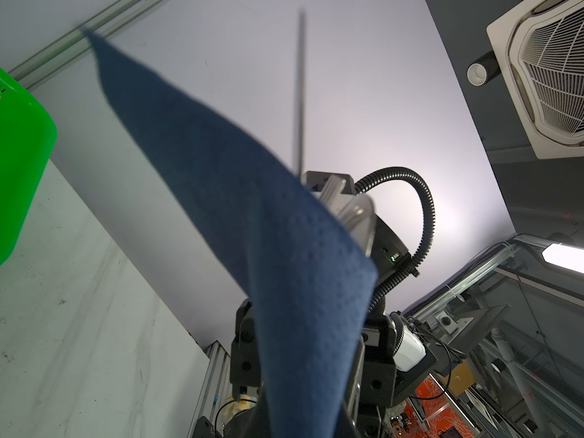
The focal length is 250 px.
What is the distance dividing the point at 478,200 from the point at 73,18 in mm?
1090

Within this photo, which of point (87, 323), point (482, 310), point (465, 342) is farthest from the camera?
point (482, 310)

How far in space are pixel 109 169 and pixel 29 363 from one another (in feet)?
1.416

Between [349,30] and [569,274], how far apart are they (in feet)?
2.585

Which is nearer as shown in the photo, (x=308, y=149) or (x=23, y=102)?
(x=23, y=102)

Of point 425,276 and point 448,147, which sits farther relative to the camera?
point 425,276

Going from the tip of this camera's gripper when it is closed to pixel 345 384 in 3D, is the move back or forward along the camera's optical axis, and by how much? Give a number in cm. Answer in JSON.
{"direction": "back", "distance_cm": 2.8}

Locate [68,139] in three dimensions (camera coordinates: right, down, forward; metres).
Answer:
(-0.523, -0.176, 0.599)

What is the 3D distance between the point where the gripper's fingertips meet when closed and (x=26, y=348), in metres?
0.412

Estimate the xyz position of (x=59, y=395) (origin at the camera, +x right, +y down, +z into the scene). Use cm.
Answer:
(-28.9, 20.6, 32.3)

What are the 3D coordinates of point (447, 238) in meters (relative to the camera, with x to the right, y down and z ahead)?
(0.469, 0.054, 0.723)

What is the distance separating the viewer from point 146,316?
528mm

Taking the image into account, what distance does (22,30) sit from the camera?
0.521 meters

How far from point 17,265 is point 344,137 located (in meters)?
0.653

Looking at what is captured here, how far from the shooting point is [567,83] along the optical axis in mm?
1287

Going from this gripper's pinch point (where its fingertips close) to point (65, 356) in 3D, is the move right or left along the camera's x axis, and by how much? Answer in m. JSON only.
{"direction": "left", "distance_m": 0.312}

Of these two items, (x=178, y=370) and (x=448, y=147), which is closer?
(x=178, y=370)

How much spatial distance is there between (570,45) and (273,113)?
5.546 ft

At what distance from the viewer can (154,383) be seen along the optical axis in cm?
45.3

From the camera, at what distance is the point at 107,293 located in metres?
0.474

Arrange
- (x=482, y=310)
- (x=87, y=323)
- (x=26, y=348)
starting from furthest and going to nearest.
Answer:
(x=482, y=310) → (x=87, y=323) → (x=26, y=348)

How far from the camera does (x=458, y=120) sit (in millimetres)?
664

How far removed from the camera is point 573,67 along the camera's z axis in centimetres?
122.4

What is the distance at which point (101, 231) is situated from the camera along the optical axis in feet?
1.810

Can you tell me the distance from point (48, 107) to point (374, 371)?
0.812m

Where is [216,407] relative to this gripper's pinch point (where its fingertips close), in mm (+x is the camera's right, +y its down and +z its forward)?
(-169, 340, 464)

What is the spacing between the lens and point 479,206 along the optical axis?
71.3cm
